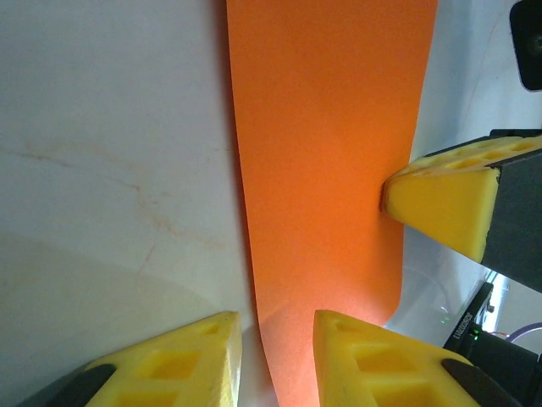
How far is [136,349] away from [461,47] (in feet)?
0.625

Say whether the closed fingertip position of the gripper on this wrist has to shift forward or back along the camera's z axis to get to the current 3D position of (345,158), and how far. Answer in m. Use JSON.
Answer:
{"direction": "forward", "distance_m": 0.020}

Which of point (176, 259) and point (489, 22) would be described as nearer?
point (176, 259)

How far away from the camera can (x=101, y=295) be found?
0.212 ft

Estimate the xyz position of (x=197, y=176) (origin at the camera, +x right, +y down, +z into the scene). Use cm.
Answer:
(-1.6, -0.6, 7.4)

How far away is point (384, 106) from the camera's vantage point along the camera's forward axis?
12.4cm

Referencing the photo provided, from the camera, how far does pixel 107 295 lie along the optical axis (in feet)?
0.215

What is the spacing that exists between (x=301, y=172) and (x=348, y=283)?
6.2 centimetres

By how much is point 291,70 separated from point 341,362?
6.9 cm

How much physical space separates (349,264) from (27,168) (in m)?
0.113

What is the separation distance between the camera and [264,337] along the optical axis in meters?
0.106

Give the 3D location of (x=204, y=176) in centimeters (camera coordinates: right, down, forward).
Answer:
(-1.5, -0.6, 7.5)

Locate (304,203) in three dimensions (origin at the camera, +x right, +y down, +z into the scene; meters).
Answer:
(0.010, 0.000, 0.103)

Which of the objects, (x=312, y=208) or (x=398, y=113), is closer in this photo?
(x=312, y=208)

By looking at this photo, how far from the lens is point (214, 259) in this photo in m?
0.083

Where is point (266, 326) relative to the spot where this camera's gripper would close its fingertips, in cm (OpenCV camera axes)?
(-0.3, 0.4, 1.1)

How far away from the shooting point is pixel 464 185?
0.116 meters

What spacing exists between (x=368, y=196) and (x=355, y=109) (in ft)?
0.122

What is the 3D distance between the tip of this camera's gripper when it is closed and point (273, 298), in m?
0.012

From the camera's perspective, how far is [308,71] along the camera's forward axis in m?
0.090

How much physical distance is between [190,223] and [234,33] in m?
0.042

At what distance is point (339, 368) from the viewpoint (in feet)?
0.203

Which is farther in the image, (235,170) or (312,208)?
(312,208)

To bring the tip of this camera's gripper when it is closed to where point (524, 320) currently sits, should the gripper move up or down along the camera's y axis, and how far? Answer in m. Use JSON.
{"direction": "down", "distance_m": 0.175}

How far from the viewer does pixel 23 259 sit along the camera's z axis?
54 millimetres

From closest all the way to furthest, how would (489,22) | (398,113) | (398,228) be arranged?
(398,113) < (398,228) < (489,22)

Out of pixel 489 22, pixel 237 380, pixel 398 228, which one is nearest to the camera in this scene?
pixel 237 380
